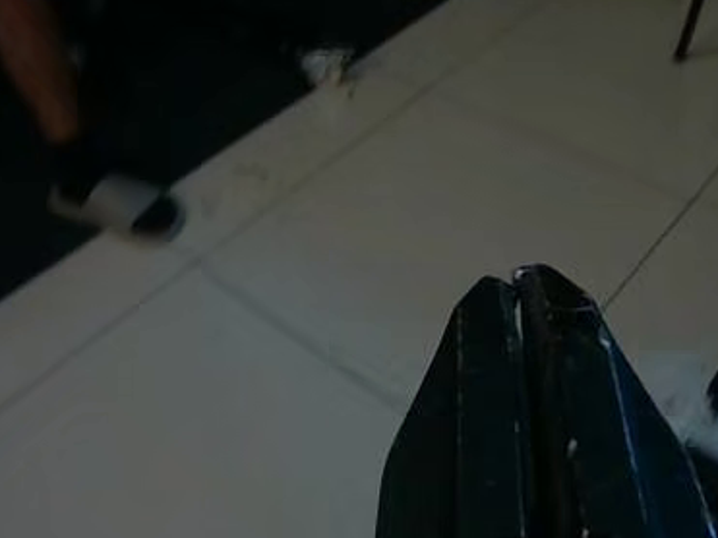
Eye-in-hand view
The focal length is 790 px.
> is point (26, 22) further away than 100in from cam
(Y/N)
N
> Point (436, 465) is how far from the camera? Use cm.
Approx. 7.3cm
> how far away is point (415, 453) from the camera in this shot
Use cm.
Approx. 7.7cm
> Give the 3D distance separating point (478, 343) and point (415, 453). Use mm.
Approx. 14mm
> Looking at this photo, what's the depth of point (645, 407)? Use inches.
Approx. 3.0in
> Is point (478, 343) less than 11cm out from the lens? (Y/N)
Y
